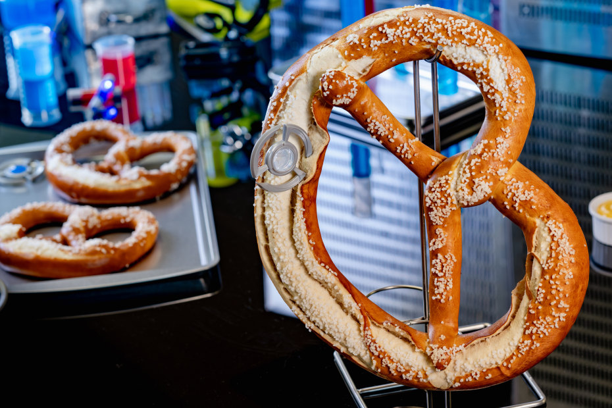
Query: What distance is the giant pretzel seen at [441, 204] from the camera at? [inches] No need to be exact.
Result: 33 inches
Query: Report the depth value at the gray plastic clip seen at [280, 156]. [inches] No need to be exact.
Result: 33 inches
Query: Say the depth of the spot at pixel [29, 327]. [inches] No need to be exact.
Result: 43 inches
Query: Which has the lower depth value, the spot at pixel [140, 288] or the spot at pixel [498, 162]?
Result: the spot at pixel [498, 162]
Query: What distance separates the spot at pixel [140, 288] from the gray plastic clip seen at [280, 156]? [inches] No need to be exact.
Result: 14 inches
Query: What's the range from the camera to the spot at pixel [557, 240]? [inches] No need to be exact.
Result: 33 inches
